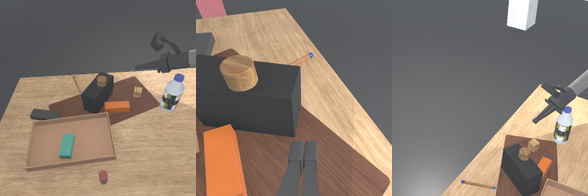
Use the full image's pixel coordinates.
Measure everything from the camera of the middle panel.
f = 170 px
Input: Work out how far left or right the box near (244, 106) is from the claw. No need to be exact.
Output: left by 0.09 metres
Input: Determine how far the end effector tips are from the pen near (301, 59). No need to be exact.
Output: 0.30 metres
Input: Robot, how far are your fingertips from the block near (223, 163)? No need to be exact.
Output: 0.16 metres
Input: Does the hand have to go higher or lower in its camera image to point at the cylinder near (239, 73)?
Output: up
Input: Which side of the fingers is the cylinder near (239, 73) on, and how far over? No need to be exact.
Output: left by 0.08 metres
